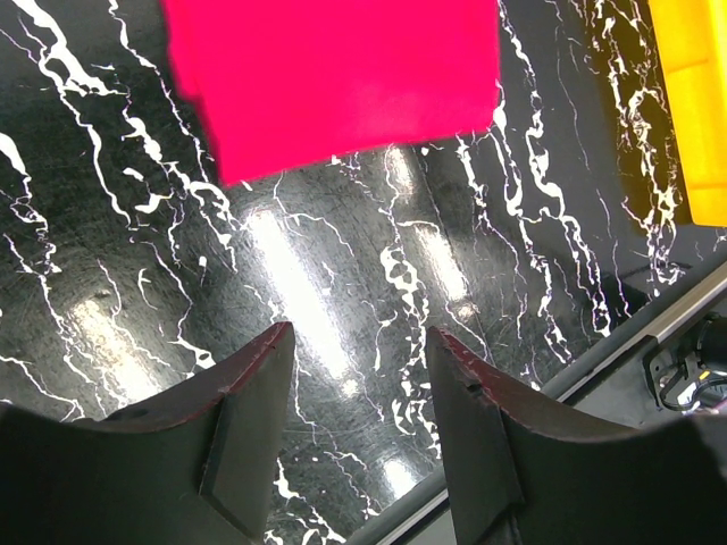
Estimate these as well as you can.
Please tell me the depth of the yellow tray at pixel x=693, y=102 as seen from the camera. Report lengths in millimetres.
435 mm.
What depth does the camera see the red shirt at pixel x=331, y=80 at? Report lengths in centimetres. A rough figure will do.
30 cm.
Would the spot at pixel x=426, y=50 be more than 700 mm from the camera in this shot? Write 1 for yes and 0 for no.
0
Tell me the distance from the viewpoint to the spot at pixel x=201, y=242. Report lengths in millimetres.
295 mm.
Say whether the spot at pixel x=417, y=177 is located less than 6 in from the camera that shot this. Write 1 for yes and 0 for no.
0
